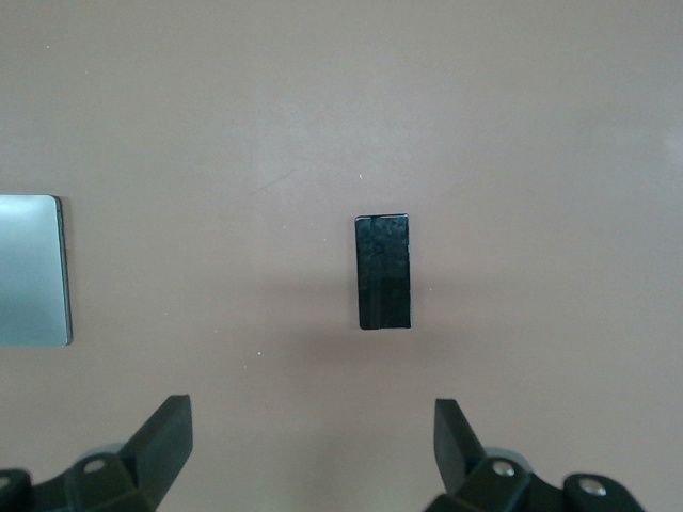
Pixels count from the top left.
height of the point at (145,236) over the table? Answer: 0 millimetres.
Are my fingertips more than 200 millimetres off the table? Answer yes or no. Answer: Yes.
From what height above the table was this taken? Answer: 562 millimetres.
